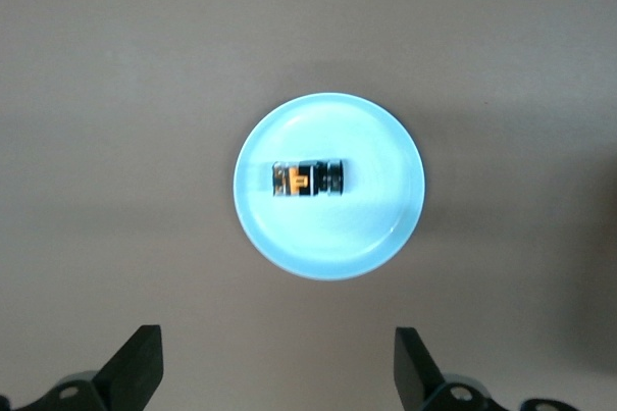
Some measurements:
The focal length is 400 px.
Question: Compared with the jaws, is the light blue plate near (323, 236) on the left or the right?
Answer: right

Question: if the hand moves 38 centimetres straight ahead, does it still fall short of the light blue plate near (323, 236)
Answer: no

